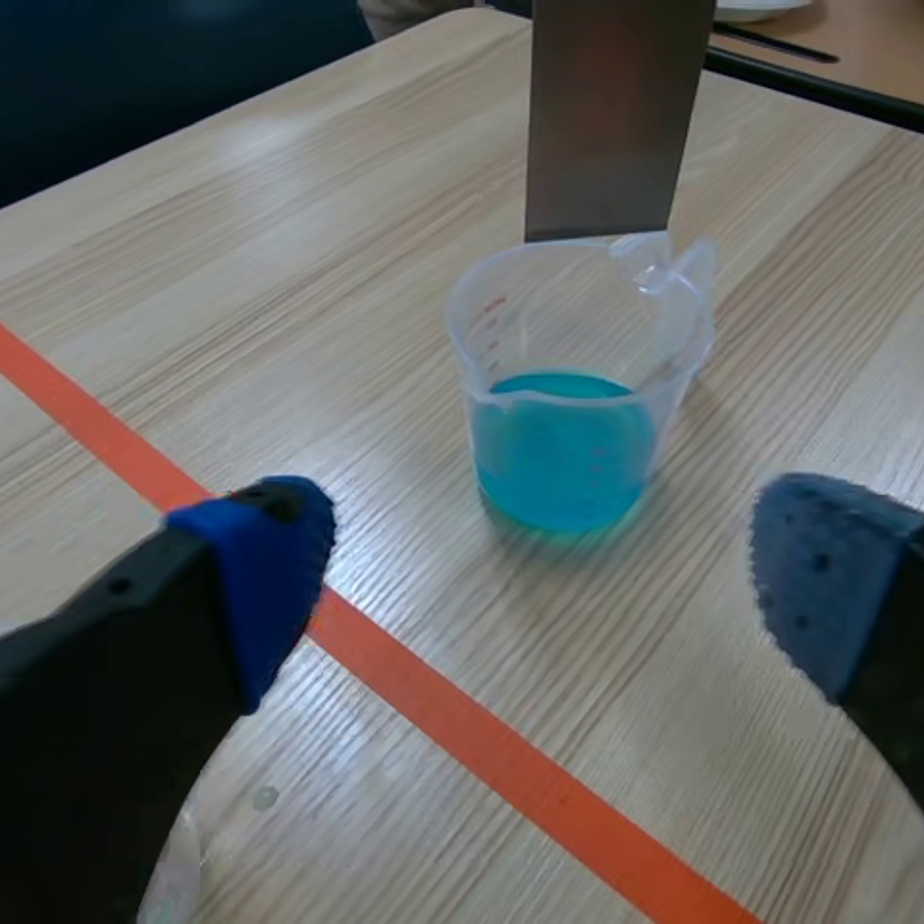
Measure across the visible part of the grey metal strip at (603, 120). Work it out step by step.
True size ≈ 4.3 cm
Endpoints: (530, 117), (688, 124)
Size in pixels = √((688 − 530)² + (124 − 117)²) = 158 px
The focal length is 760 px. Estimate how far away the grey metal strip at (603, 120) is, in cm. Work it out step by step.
Depth = focal length × true size / size in pixels = 760 × 4.3 / 158 = 20.7 cm
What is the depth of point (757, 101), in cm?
56.8
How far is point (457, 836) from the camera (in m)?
0.23
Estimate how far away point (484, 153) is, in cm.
51.7
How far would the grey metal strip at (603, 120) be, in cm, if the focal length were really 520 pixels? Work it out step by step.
Depth = focal length × true size / size in pixels = 520 × 4.3 / 158 = 14.2 cm
